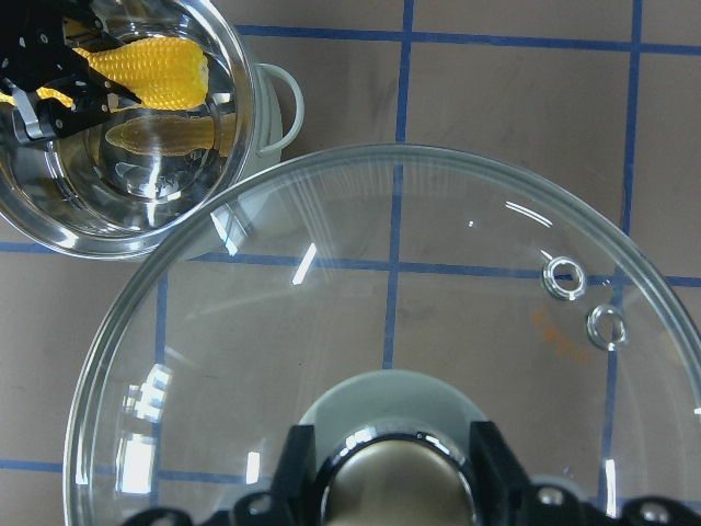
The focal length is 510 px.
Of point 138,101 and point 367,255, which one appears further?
point 367,255

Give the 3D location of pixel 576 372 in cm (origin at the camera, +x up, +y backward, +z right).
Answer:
(-11.0, -49.3, 21.4)

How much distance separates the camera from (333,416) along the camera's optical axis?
0.488 feet

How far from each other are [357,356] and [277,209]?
30.4 centimetres

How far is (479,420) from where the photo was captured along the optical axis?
0.500 feet

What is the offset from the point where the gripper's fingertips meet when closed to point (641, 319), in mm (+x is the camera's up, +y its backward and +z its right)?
(37, -34, 98)

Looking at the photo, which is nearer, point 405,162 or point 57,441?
point 405,162

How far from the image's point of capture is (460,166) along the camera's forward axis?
0.201 metres

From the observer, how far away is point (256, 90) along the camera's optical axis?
40.2 centimetres

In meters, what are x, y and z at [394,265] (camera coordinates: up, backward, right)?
(-0.006, -0.500, 0.037)

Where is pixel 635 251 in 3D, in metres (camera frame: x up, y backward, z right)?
(0.003, -0.183, 0.101)

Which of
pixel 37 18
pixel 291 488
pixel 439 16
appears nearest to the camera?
pixel 291 488

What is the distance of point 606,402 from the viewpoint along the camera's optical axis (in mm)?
485

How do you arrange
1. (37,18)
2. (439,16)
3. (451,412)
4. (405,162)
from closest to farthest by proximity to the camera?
(451,412) → (405,162) → (37,18) → (439,16)

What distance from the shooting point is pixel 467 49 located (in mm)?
518

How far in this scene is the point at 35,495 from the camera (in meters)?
0.544

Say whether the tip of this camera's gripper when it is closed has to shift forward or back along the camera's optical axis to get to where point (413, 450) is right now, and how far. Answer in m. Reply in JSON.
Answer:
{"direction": "back", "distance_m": 0.030}

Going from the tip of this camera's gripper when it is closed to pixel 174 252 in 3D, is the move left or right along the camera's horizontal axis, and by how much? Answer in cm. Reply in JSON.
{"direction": "left", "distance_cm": 8.6}

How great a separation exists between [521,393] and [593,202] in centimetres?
21.0

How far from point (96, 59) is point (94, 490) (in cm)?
31.7

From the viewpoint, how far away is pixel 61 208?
438mm

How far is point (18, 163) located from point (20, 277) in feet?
0.549

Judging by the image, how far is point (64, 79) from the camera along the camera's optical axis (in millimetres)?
320

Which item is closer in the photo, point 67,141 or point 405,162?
point 405,162

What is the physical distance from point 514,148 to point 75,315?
493 mm

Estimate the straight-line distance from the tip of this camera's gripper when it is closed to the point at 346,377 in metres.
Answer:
0.329

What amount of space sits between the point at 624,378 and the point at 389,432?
371 mm
